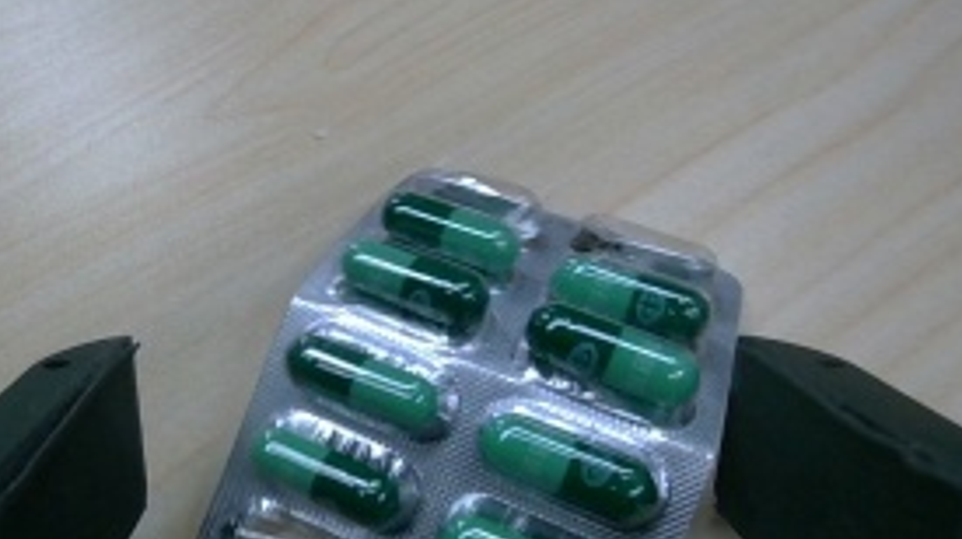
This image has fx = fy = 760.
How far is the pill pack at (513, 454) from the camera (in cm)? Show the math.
Actual size ≈ 6.1 cm
Endpoints: (272, 355), (686, 526)
Size in pixels = √((686 − 272)² + (526 − 355)²) = 448 px
Distance from the camera = focal length × actual size ÷ size in pixels = 760 × 6.1 ÷ 448 = 10.3 cm
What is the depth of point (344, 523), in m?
0.104
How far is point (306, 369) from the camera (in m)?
0.109
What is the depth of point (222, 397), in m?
0.124
